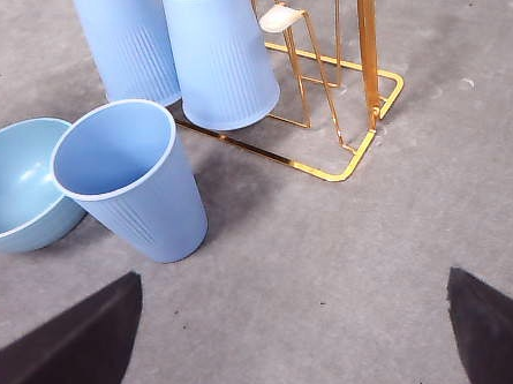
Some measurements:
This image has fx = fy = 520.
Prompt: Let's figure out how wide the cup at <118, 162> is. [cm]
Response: 7.2

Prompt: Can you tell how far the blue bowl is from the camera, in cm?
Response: 44.3

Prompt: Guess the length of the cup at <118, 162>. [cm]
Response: 11.5

